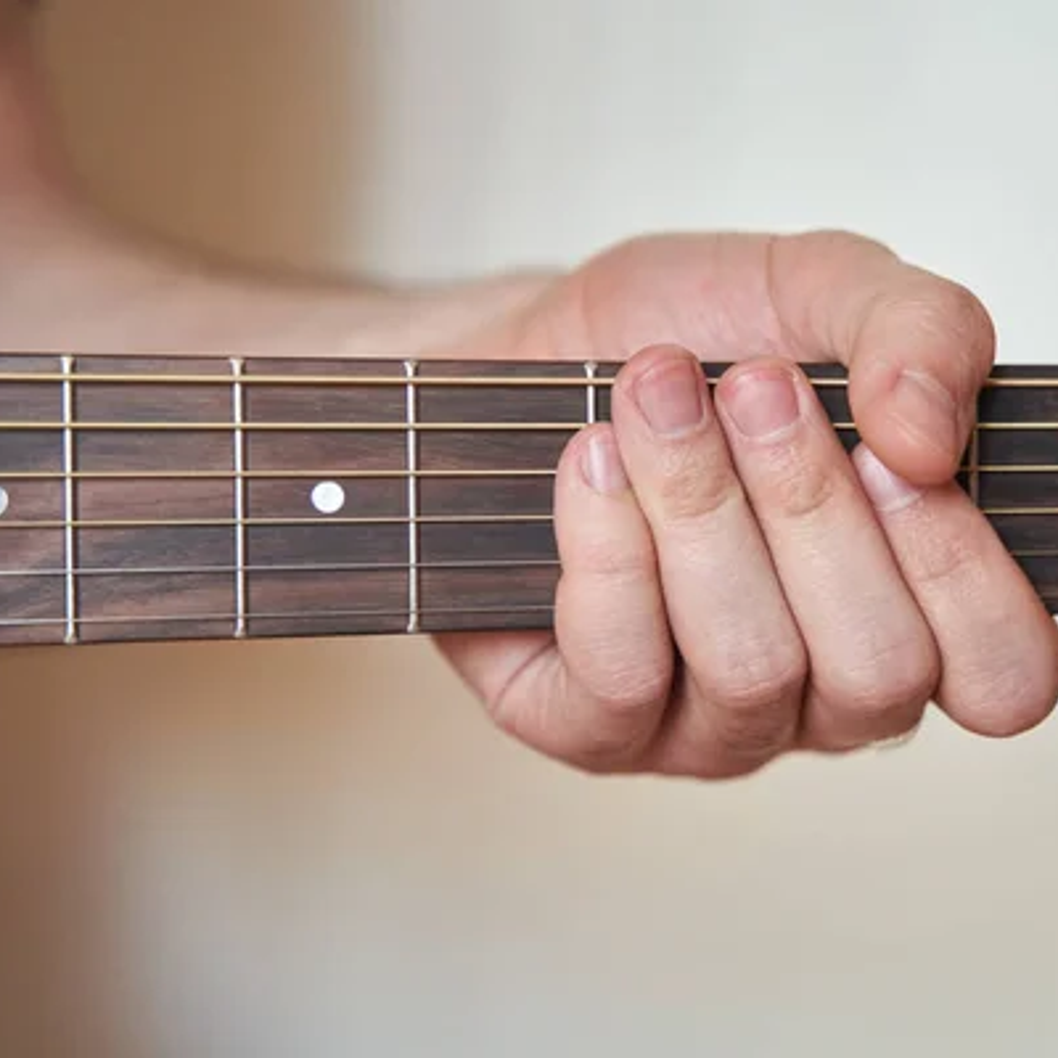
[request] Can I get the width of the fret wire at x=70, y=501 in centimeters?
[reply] 0.2 centimetres
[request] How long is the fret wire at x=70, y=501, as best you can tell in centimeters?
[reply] 5.1 centimetres
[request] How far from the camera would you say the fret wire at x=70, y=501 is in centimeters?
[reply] 42.6 centimetres
